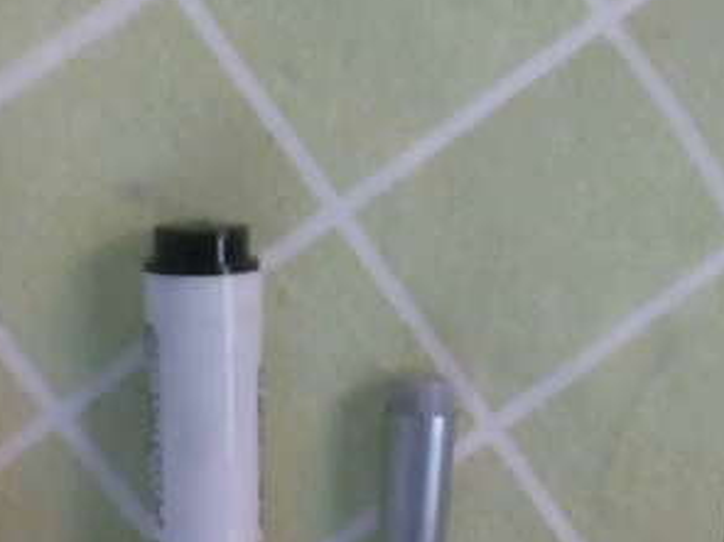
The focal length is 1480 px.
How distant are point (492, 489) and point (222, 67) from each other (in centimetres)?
7.2

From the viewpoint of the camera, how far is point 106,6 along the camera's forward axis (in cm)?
19.8

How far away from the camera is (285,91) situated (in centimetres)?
20.4

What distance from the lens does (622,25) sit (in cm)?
21.1

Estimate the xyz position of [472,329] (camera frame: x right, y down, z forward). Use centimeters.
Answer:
(1.6, 0.8, 21.2)

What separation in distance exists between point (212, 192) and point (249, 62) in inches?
0.73

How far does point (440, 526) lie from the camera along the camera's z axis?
0.681 feet

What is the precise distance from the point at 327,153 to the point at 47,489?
0.06 meters

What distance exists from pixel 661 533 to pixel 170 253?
0.281ft

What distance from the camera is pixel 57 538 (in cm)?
20.4

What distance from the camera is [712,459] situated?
22.1cm

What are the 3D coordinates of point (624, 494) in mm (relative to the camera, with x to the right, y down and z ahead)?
(39, 33, 219)

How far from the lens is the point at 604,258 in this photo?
214 millimetres

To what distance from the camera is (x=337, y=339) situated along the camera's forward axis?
0.21 metres

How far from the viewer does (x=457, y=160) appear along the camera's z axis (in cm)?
20.9

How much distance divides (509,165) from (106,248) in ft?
0.19

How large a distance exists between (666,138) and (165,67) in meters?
0.07

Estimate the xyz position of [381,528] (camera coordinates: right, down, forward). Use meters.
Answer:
(0.003, 0.036, 0.209)
